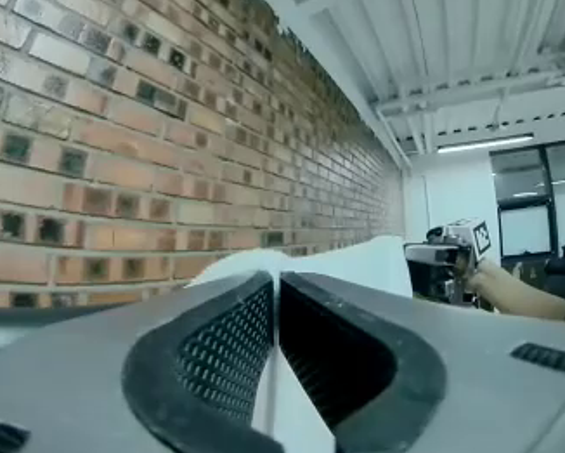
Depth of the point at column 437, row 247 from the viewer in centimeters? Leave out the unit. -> 40.7
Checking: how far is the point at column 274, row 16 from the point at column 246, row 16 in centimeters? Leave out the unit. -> 23.3
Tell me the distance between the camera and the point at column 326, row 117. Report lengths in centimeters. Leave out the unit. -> 130.8
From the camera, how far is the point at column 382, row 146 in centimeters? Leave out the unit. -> 263.0
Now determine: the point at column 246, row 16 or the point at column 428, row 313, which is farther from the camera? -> point at column 246, row 16
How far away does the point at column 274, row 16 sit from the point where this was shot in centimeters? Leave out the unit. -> 86.1
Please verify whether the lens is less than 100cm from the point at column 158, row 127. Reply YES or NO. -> YES
